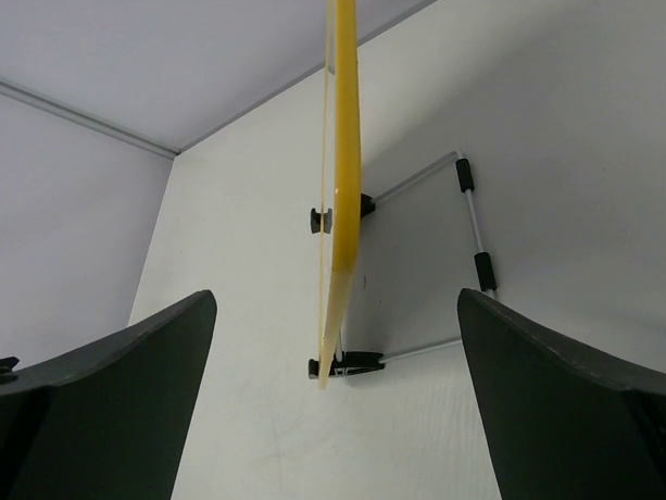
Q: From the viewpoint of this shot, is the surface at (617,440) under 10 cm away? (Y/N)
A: Y
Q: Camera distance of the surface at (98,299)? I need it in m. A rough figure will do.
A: The camera is separated from the surface at (98,299) by 1.02 m.
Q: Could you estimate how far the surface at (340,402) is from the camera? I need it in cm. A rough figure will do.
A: Looking through the camera, the surface at (340,402) is about 37 cm away.
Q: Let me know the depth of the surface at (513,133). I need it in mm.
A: The surface at (513,133) appears at a camera distance of 306 mm.
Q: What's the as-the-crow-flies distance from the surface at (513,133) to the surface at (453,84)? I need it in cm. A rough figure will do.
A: The distance of the surface at (513,133) from the surface at (453,84) is about 9 cm.
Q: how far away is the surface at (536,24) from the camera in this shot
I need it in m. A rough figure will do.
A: The surface at (536,24) is at a depth of 0.32 m.
